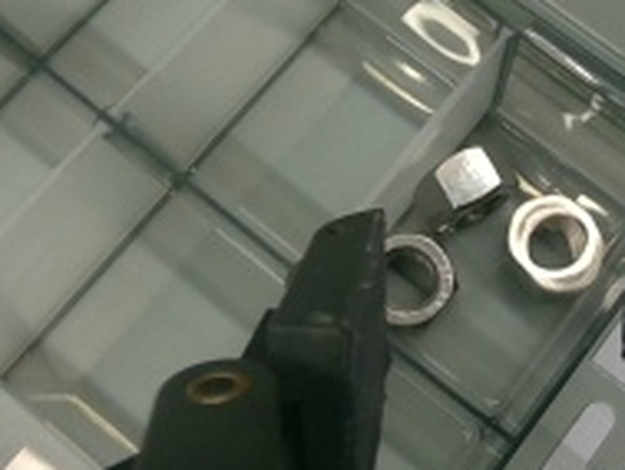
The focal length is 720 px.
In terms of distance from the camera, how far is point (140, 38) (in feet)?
0.63

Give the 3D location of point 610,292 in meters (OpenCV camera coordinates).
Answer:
(0.069, 0.014, 0.159)

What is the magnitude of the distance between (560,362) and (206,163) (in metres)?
0.10

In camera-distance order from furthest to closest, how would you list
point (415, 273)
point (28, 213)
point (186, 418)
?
point (415, 273) > point (28, 213) > point (186, 418)

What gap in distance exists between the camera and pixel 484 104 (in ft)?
0.54

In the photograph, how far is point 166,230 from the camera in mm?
181

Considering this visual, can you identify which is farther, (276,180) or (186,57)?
(276,180)

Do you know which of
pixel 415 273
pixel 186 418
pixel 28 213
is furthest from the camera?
pixel 415 273

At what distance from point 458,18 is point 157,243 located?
0.09m

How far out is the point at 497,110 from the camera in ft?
0.57

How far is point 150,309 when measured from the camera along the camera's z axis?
0.18 m

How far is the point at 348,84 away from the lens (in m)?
0.18

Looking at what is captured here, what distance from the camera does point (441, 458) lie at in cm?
16.1

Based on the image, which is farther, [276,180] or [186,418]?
[276,180]

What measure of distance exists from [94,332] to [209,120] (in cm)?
5.6

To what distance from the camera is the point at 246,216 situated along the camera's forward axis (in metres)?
0.18

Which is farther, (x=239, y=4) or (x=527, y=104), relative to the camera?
(x=527, y=104)

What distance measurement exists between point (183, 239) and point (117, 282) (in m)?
0.02

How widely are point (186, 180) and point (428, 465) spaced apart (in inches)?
3.45

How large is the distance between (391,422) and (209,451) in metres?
0.11

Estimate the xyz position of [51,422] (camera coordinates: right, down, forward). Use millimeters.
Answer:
(-58, 42, 177)

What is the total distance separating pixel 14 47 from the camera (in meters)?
0.18

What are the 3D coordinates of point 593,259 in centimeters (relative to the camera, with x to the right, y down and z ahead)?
(6.2, 0.6, 15.0)
